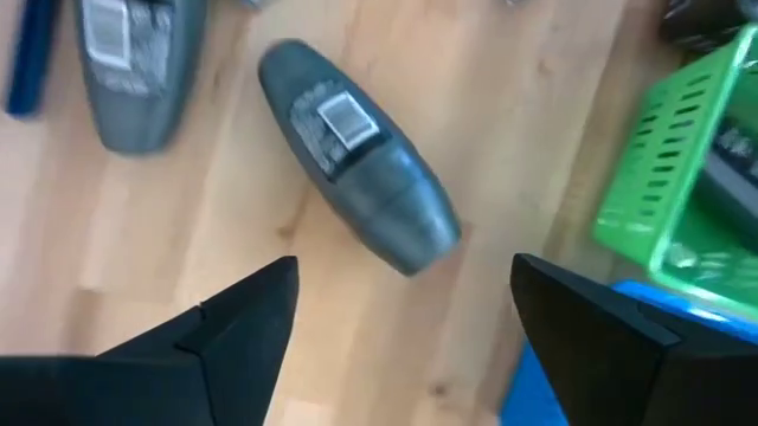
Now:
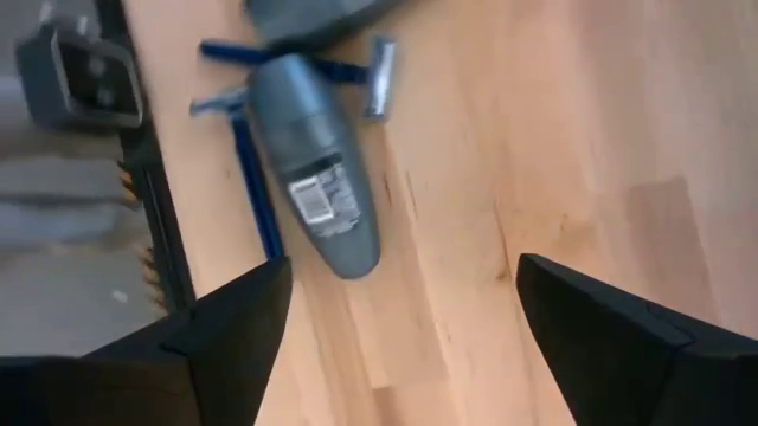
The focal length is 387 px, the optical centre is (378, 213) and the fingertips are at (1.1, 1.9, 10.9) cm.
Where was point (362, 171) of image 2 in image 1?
[195, 46]
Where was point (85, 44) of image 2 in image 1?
out of view
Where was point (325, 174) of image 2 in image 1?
[141, 9]
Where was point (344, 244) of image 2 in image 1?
[127, 107]
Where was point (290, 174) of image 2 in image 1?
out of view
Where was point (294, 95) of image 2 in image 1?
out of view
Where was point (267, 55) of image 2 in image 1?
out of view
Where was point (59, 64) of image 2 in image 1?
out of view
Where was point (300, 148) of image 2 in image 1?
out of view
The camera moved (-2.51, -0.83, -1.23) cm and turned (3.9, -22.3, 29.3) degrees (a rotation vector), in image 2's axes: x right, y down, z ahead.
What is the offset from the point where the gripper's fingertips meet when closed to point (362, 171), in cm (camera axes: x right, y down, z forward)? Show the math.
Match in image 1: (195, 46)
Lens distortion: small
Without the rotation = (195, 46) rotated by (-3.9, 22.3, -29.3) degrees = (311, 154)
Parallax in x = 311 - 362 = -51 px
Pixels from centre = 311 - 378 = -67 px
Depth = (focal length * move right - pixels from centre * move ahead) / parallax = (387 * (-2.51) - (-67) * (-1.23)) / (-51) = (-971.37 - 82.41) / (-51) = -1053.78 / (-51) = 20.7 cm
Right of the camera = (x - centre x) * depth / focal length = (362 - 378) * 20.7 / 387 = -0.9 cm
Down from the camera = (y - centre y) * depth / focal length = (171 - 213) * 20.7 / 387 = -2.2 cm
Offset = (right, down, depth) - fingertips = (-0.9, -2.2, 20.7) - (1.1, 1.9, 10.9) = (-2.0, -4.1, 9.8) cm
Between the fingers? no
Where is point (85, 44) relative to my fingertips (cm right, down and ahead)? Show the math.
Match in image 1: out of view, so can't triangulate
Estimated depth ~ 20.3 cm
Right of the camera ~ -15.5 cm
Down from the camera ~ -9.0 cm
Offset = (right, down, depth) - fingertips = (-15.5, -9.0, 20.3) - (1.1, 1.9, 10.9) = (-16.6, -10.9, 9.4) cm
Between the fingers? no
